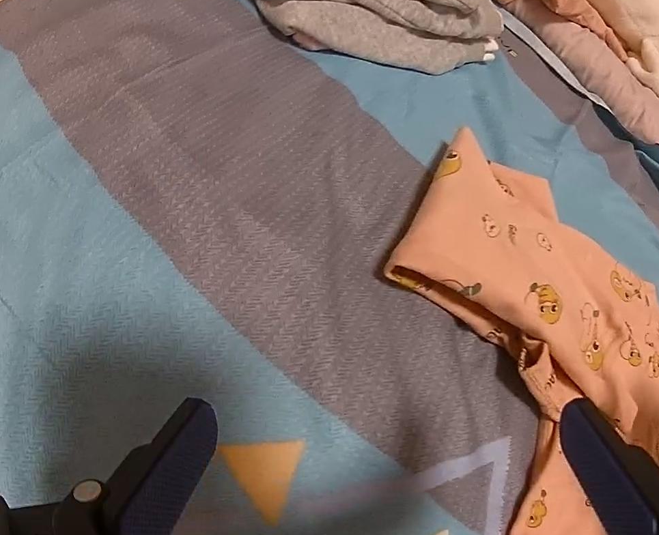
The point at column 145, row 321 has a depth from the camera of 0.155 metres.
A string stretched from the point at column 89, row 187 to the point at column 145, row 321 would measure 0.069 metres.
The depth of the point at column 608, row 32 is 0.511 metres.
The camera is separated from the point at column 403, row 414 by 0.177 metres.
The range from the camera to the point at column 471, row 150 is 0.251 metres.
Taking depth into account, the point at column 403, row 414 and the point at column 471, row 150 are 0.170 metres apart.
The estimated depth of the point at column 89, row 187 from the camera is 0.167 metres.
